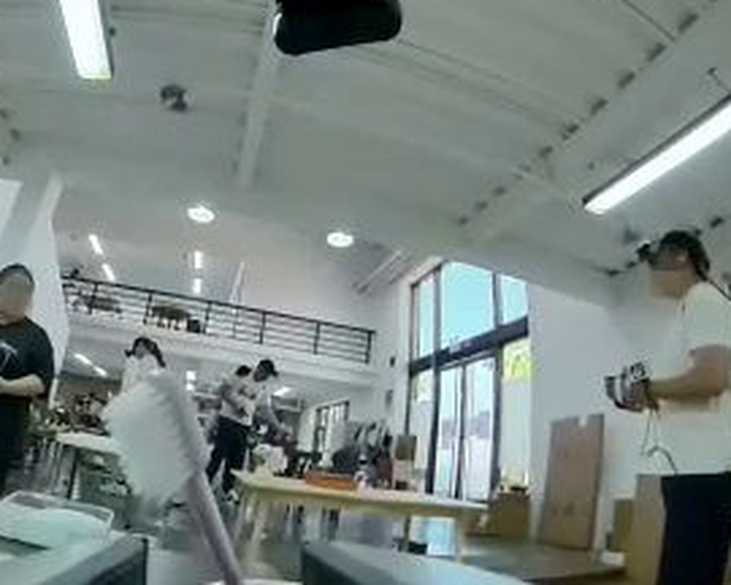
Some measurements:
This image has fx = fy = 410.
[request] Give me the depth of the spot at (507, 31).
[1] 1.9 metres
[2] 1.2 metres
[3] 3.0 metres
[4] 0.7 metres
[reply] 1
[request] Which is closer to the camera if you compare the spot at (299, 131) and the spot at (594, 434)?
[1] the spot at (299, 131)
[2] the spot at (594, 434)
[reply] 1
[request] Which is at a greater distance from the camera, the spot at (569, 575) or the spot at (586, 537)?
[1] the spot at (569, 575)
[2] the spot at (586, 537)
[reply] 2
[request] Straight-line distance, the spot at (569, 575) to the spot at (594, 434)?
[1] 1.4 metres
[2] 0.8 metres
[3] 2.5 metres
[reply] 1
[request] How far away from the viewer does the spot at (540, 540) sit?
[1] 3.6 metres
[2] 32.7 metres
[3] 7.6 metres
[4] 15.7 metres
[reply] 1
